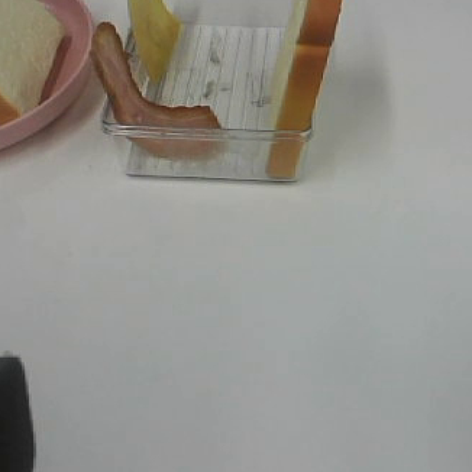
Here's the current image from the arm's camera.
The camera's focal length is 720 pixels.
So if I just push forward from here, do I pass within 2.4 cm of the bread? Write 1 for yes and 0 for no. Answer: 0
gripper has to go left to reach the bacon? Write 1 for yes and 0 for no. Answer: 1
Approach-axis distance from fingertips to the bread, please. I need it in cm. A rough figure will do. Answer: about 30 cm
Along the line the hand is pointing, how far ahead of the fingertips does the bacon lie? I need it in cm. A rough figure will do. Answer: about 35 cm
